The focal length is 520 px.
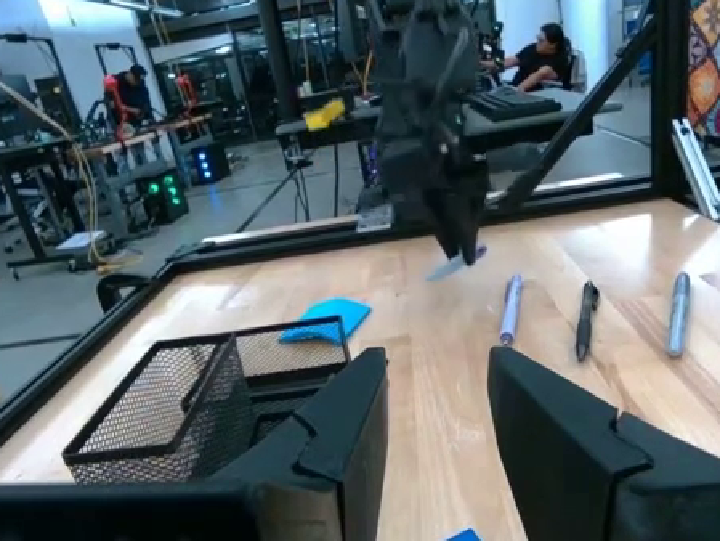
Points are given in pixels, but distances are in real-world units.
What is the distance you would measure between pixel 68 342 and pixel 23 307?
932 mm

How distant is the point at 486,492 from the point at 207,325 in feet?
1.282

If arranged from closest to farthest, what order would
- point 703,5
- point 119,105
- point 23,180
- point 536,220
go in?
1. point 536,220
2. point 703,5
3. point 23,180
4. point 119,105

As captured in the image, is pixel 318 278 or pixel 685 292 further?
pixel 318 278

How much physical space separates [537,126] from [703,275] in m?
0.724

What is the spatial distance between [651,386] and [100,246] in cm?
439.5

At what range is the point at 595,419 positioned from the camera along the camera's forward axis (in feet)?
0.224

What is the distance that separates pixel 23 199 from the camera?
4.243 metres

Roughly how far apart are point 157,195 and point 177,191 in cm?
17.8

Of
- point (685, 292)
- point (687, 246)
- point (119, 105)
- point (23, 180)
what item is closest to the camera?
point (685, 292)

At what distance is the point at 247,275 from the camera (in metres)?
0.717

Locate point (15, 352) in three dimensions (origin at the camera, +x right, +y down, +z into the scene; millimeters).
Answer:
(-1809, 431, 2799)

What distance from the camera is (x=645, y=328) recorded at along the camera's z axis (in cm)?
40.9

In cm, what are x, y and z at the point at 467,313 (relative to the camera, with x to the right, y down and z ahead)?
(10.4, 4.2, 49.5)

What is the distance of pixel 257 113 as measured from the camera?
542.2 centimetres

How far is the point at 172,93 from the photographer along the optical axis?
5.257 m

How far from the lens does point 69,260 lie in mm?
4170

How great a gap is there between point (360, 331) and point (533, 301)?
0.170m

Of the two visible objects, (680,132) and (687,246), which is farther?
(680,132)

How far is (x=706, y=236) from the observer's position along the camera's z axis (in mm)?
541

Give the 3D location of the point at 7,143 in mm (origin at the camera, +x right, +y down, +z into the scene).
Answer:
(-2578, -927, 3906)

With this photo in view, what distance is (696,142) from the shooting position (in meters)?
0.632
